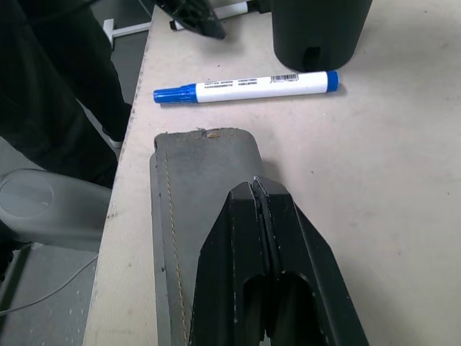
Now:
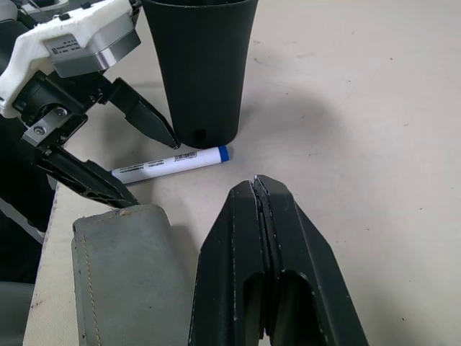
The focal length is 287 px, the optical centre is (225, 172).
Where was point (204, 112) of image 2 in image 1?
[321, 21]
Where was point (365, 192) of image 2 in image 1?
out of view
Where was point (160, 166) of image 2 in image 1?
[253, 86]
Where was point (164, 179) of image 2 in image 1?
[255, 102]
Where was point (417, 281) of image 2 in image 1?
out of view
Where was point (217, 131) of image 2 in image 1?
[328, 51]
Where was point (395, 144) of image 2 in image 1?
out of view
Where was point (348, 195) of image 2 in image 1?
out of view
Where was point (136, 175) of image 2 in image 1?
[222, 93]
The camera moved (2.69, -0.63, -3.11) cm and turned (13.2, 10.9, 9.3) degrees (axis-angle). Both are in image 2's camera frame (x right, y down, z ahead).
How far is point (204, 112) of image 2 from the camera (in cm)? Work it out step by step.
Same point in image 1: (321, 21)
Lens distortion: small
Without the rotation = (321, 21) rotated by (-13.2, -10.9, -9.3) degrees = (240, 94)
Parallax in x = 240 - 204 = 36 px
Pixels from centre = 240 - 225 = 15 px
Depth = (focal length * move right - pixels from centre * move ahead) / parallax = (287 * 2.69 - 15 * (-3.11)) / 36 = (772.03 - (-46.65)) / 36 = 818.68 / 36 = 22.7 cm
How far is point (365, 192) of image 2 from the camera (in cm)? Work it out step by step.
Same point in image 1: out of view, so can't triangulate
Depth by eye ≈ 20.3 cm
